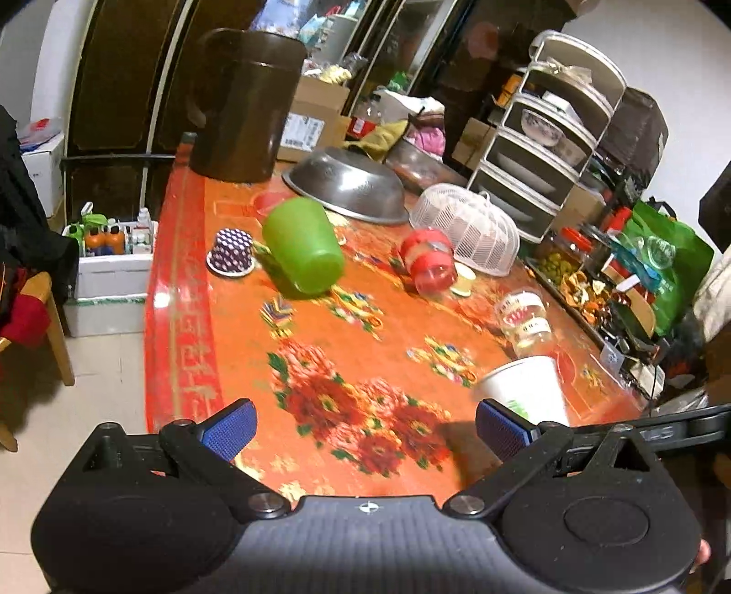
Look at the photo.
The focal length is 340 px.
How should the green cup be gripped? Close the jaws gently around its sides so it isn't squashed or knocked over.
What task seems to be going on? Handling items on a table, possibly cups.
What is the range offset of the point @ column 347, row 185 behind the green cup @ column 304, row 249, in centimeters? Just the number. 23.1
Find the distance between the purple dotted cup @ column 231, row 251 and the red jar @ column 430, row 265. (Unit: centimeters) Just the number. 22.1
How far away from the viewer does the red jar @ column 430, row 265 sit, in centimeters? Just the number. 38.9
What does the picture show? A two-jawed gripper faces a table with a floral orange cover, holding cups, jars, metal bowls and a white mesh basket in a cluttered room.
